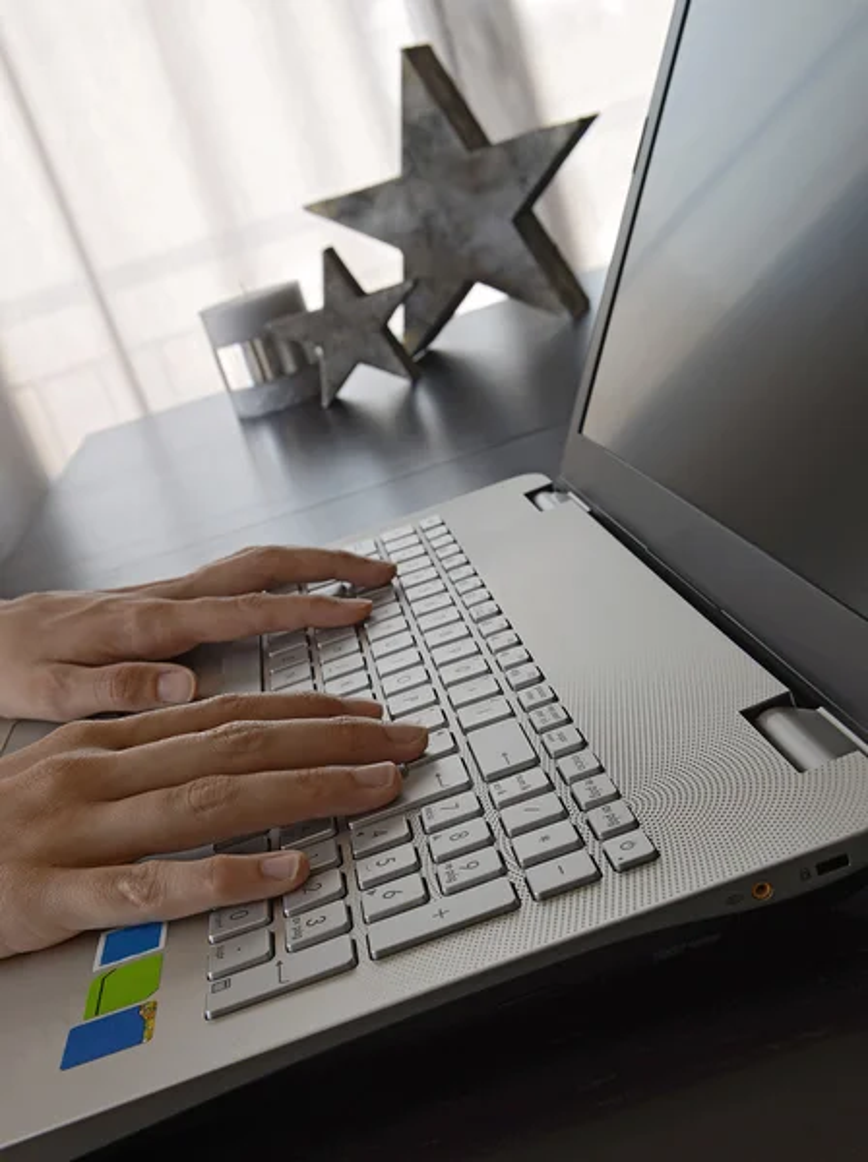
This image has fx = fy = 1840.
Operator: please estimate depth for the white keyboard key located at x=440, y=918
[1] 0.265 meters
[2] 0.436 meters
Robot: [2]
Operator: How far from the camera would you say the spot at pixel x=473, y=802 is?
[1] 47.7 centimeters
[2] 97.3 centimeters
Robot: [1]
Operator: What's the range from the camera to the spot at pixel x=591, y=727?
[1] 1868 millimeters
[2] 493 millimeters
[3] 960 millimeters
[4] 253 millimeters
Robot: [2]
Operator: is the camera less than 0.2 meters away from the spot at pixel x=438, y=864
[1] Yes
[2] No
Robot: [2]
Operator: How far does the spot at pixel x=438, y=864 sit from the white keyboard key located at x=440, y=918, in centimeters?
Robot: 2.3 centimeters
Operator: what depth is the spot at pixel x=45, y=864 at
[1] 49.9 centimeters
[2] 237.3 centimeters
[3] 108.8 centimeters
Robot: [1]
